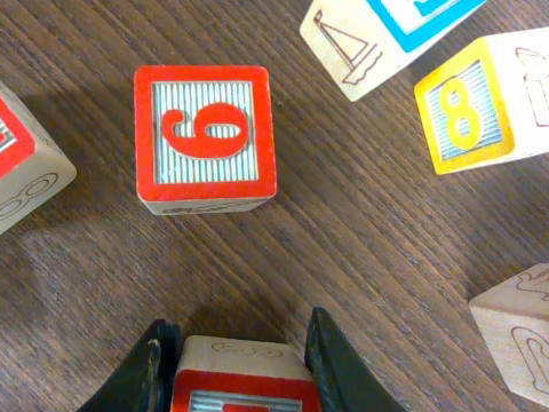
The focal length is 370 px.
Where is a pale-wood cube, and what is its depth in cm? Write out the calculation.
Location: (508, 96)
Opposite edges: (499, 35), (524, 157)
Span in pixels = sqrt((524 - 499)**2 + (157 - 35)**2) = 125 px
True span ~ 3.1 cm
Depth = focal length * true span / span in pixels = 370 * 3.1 / 125 = 9.2 cm
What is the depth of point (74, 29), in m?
0.11
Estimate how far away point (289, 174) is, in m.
0.11
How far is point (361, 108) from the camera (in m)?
0.12
